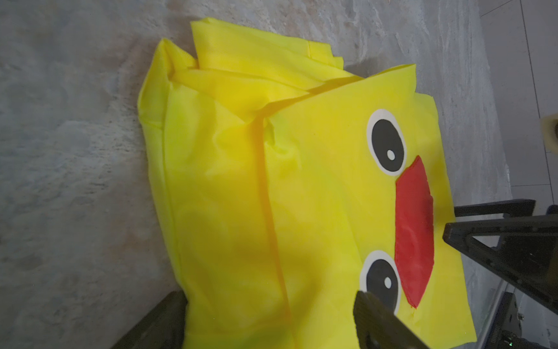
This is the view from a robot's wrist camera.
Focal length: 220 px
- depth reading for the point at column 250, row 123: 9.7 centimetres
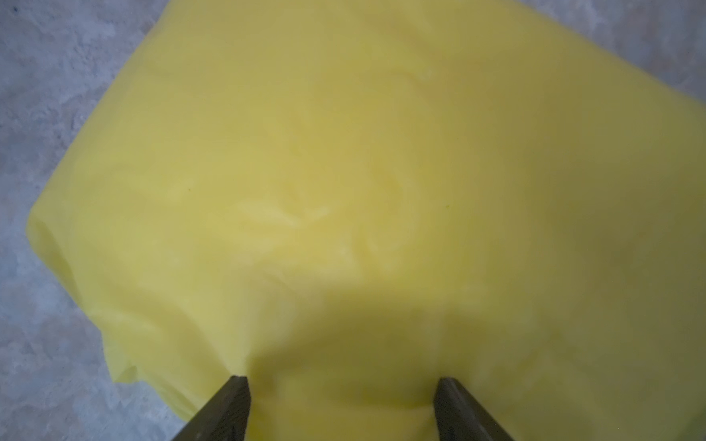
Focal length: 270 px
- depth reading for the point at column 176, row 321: 9.8 centimetres
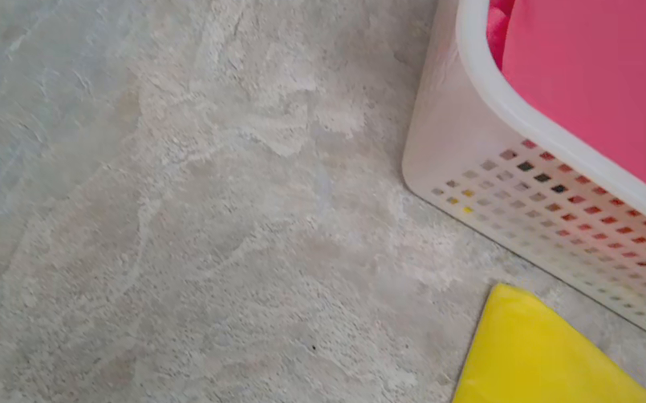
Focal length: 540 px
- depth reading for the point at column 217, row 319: 24.4 centimetres
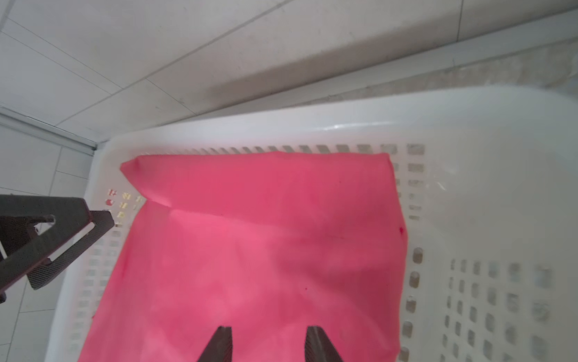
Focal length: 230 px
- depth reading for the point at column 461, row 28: 19.6 centimetres
